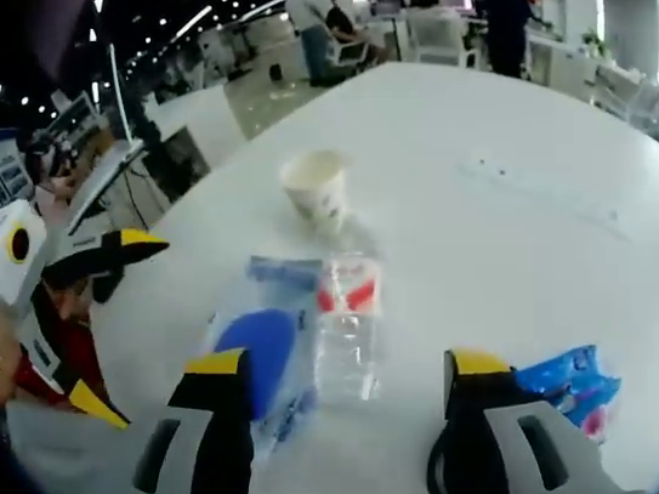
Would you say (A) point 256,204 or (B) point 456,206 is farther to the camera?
(A) point 256,204

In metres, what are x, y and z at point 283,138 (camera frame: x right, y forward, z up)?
(-0.097, 0.492, 0.221)

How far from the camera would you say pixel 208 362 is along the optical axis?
87 millimetres

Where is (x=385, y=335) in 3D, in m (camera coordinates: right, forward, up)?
(0.047, 0.208, -0.076)

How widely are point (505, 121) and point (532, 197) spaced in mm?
226

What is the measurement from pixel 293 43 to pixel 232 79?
1.50 meters

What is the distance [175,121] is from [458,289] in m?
1.92

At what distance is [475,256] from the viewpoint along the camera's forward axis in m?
0.23

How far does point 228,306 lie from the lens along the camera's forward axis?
0.25 m

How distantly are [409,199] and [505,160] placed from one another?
17.7 centimetres

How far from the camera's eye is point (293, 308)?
0.24 meters

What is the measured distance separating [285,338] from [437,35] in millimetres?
2413

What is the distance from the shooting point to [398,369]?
7.36 inches

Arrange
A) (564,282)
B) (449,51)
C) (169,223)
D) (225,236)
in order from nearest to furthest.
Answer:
(564,282) < (225,236) < (169,223) < (449,51)

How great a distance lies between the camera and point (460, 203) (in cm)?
27.5

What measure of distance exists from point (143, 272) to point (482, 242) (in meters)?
0.49

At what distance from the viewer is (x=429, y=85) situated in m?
0.54

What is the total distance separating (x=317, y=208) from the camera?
25.5cm

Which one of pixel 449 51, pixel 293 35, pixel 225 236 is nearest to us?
pixel 225 236

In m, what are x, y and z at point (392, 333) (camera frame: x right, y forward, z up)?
(0.053, 0.207, -0.074)

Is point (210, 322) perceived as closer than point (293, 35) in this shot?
Yes

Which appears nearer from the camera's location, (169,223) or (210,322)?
(210,322)

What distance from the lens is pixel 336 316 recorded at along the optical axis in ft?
0.58
